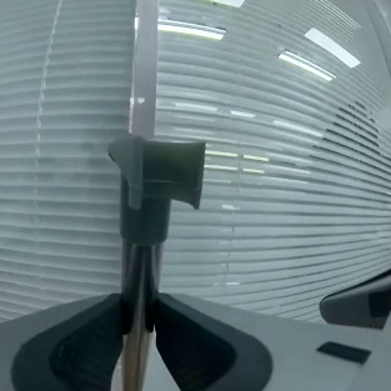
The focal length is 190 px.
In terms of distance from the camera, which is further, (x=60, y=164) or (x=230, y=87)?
(x=230, y=87)

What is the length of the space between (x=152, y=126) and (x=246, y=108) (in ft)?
0.551

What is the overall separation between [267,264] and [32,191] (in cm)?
45.3

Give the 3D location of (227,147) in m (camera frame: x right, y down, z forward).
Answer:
(0.055, -0.081, 0.318)

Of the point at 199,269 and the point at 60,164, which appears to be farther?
the point at 199,269

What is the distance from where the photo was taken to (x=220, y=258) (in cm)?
33.8

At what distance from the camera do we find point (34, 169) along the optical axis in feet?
0.735

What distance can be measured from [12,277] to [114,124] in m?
0.338

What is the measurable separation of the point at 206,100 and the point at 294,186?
23.7 centimetres

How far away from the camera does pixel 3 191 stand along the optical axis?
0.681 feet

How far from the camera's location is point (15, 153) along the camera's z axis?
208 millimetres

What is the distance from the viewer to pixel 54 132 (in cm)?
22.7

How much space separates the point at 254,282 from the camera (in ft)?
1.206

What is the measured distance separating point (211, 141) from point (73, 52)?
10.65 inches

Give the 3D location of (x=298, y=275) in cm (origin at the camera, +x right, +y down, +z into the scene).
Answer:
(23.9, 17.6, 40.7)

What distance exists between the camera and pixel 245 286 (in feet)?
1.180

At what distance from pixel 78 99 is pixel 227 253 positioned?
0.362 m

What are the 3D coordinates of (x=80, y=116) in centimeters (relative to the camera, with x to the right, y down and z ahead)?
(-16.7, -12.4, 23.7)

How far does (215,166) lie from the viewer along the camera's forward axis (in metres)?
0.316

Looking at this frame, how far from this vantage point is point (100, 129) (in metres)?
0.249

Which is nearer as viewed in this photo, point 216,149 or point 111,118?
point 111,118
